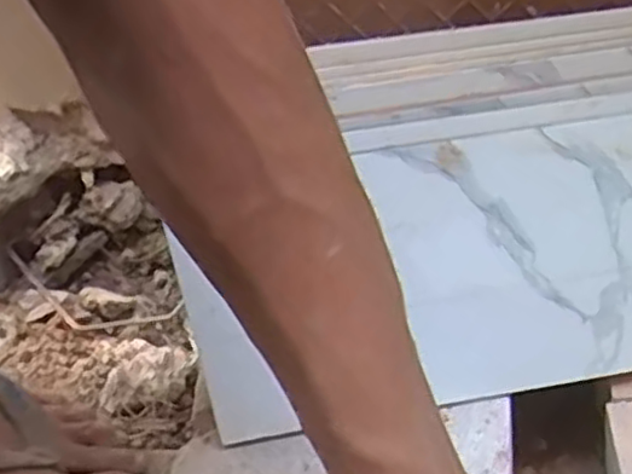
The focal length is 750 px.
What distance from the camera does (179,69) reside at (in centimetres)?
22.5

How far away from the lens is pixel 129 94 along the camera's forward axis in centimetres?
24.0

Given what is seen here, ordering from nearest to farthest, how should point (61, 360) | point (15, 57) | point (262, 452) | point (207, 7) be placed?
point (207, 7) → point (262, 452) → point (61, 360) → point (15, 57)

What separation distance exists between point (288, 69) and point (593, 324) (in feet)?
0.901

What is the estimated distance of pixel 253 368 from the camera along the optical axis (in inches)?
17.13

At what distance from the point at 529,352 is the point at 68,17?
29.8 cm

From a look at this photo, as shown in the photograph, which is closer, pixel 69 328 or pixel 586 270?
pixel 586 270

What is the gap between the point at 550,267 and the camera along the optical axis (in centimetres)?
41.5

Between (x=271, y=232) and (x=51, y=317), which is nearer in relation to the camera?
(x=271, y=232)

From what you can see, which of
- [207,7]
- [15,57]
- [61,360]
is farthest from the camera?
[15,57]

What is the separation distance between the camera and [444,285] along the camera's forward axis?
1.390 ft

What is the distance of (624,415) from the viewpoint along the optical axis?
430mm

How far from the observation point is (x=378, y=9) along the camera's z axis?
49.4cm

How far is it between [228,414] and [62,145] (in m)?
0.350

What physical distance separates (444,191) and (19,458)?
11.69 inches

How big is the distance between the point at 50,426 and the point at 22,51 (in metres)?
0.313

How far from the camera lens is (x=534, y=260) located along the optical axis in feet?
1.362

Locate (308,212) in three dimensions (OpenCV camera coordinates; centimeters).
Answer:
(-0.1, -0.7, 23.2)

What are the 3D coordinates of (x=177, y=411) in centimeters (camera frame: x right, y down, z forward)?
(-9.8, 12.8, 57.1)

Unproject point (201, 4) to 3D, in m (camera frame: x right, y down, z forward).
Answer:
(-0.030, -0.064, 0.225)

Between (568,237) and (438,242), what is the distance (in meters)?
0.075

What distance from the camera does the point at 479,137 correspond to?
39.9 cm

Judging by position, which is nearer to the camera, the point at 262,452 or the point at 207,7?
the point at 207,7
